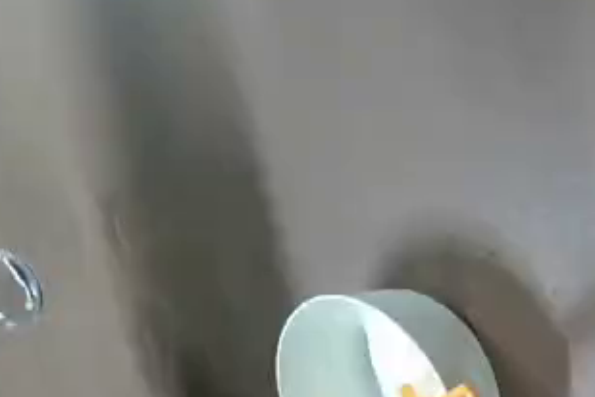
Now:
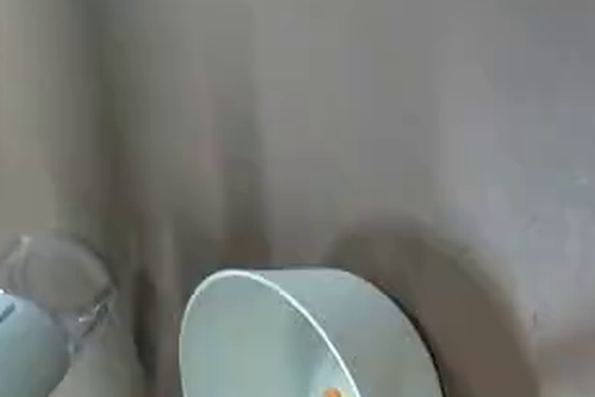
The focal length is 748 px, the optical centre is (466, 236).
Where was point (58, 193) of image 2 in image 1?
[138, 276]
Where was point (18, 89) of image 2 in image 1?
[95, 193]
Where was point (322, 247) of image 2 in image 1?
[380, 274]
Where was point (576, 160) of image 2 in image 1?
[569, 169]
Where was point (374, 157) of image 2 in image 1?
[415, 194]
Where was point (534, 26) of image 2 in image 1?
[524, 77]
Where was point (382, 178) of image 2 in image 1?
[423, 209]
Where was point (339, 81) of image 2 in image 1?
[380, 141]
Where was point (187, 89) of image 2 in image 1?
[252, 168]
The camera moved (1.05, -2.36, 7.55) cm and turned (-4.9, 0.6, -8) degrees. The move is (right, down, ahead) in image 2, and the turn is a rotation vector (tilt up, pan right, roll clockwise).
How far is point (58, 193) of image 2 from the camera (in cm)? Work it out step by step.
Same point in image 1: (138, 276)
Lens distortion: small
Without the rotation = (138, 276) rotated by (4.9, -0.6, 8) degrees = (130, 165)
Disparity in x = 130 − 58 = 72 px
Pixels from centre = 130 − 466 = -336 px
Depth = (focal length × move right − pixels from centre × move ahead) ÷ disparity = (748 × 1.05 − (-336) × 7.55) ÷ 72 = (785.4 − (-2536.8)) ÷ 72 = 3322.2 ÷ 72 = 46.1 cm
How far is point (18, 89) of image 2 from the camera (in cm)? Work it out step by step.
Same point in image 1: (95, 193)
Lens distortion: small
Without the rotation = (95, 193) rotated by (4.9, -0.6, 8) degrees = (95, 75)
Disparity in x = 95 − 18 = 77 px
Pixels from centre = 95 − 466 = -371 px
Depth = (focal length × move right − pixels from centre × move ahead) ÷ disparity = (748 × 1.05 − (-371) × 7.55) ÷ 77 = (785.4 − (-2801.05)) ÷ 77 = 3586.45 ÷ 77 = 46.6 cm
